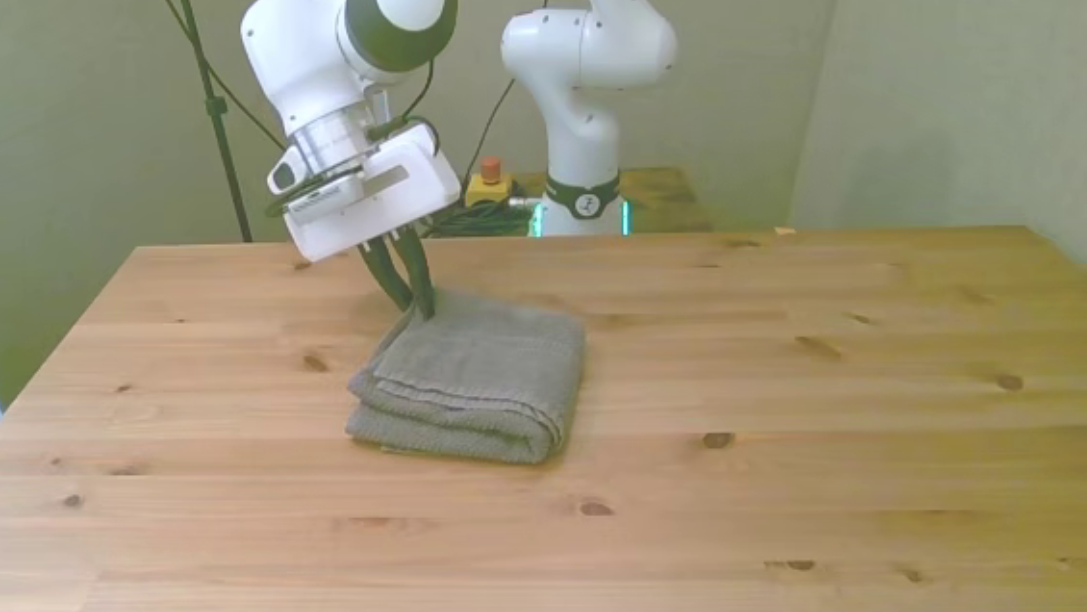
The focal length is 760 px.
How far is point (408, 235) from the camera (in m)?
0.76
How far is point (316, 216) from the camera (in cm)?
79.3
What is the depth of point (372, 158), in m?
0.73
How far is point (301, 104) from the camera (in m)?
0.72
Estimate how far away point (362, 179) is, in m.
0.75
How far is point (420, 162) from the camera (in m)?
0.71
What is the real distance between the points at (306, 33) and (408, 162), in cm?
15.2
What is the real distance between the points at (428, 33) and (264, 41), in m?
0.16
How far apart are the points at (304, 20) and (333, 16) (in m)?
0.04
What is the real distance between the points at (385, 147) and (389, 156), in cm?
1.0
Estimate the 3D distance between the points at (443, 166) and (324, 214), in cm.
14.4
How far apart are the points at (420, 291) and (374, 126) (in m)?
0.17
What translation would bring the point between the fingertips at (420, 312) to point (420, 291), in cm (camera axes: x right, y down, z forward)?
0.2, -2.2, -2.4
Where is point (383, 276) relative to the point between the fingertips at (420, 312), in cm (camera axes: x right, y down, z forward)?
-3.7, -3.8, -1.2
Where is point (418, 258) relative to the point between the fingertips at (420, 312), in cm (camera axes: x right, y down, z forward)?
0.0, -5.6, -3.0
